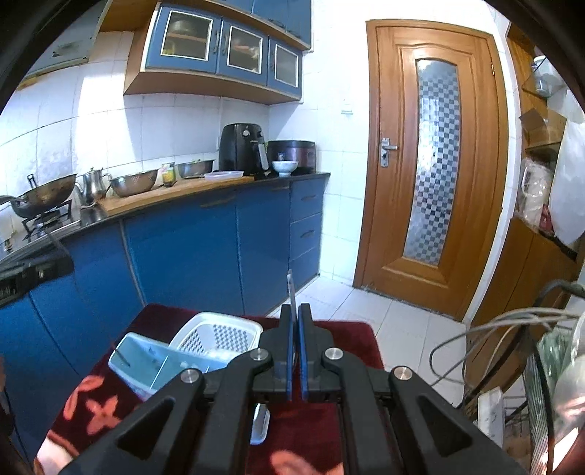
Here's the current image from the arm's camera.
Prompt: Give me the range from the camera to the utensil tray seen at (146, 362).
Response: 24.9cm

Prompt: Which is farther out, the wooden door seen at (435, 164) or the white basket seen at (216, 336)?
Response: the wooden door

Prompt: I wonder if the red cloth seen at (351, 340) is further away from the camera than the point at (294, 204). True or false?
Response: false

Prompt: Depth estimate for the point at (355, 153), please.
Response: 129.0cm

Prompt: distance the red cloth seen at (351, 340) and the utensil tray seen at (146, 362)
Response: 38.3cm

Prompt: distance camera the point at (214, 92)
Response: 102.2cm

